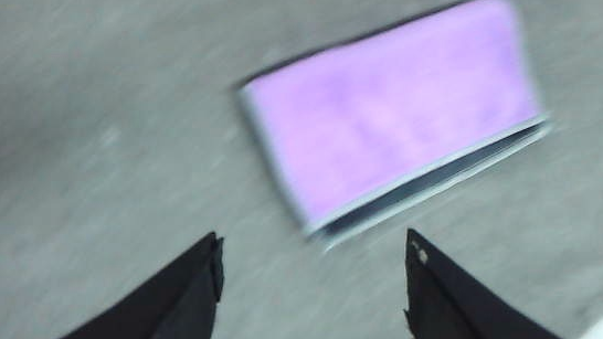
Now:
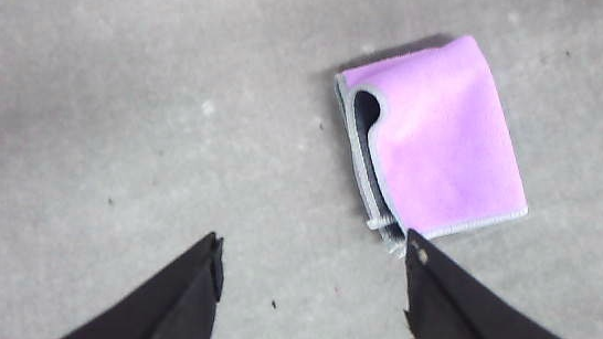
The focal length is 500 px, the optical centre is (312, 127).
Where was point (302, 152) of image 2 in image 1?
[217, 167]
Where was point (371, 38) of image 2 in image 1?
[274, 43]
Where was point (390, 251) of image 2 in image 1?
[325, 250]
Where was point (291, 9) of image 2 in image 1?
[185, 24]
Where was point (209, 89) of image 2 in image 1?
[108, 117]
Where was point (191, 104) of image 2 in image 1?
[89, 136]
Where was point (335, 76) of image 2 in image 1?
[241, 88]
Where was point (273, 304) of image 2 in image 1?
hidden
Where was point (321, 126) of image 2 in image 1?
[237, 136]
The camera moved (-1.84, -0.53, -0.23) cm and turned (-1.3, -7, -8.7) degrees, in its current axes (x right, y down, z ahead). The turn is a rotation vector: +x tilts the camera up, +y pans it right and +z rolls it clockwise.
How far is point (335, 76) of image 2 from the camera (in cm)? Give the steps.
Same point in image 1: (241, 88)
Lens distortion: small
Corrected for the turn = (241, 88) rotated by (1.3, 7, 8.7) degrees = (310, 71)
Shift in x = 310 - 335 = -25 px
Pixels from centre = 310 - 312 = -2 px
Depth = (focal length * move right - pixels from centre * move ahead) / shift = (500 * (-1.84) - (-2) * (-0.23)) / (-25) = (-920 - 0.46) / (-25) = -920.46 / (-25) = 36.8 cm
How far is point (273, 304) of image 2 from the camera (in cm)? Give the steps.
Same point in image 1: hidden, so can't triangulate
Depth by eye ≈ 33.8 cm
